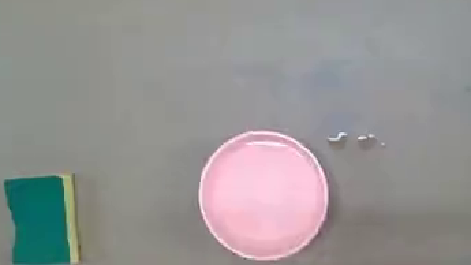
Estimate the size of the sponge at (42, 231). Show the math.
Real span ≈ 10.3 cm
Opposite edges: (38, 176), (45, 264)
Span in the image = √((45 − 38)² + (264 − 176)²) = 88 px
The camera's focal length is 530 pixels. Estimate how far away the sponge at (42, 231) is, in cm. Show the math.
Distance from the camera = focal length × real span / span in the image = 530 × 10.3 / 88 = 62.0 cm
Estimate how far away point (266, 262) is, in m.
0.61
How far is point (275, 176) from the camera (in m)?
0.58
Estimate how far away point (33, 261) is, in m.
0.61
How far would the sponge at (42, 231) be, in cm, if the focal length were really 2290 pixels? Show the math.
Distance from the camera = focal length × real span / span in the image = 2290 × 10.3 / 88 = 268.0 cm
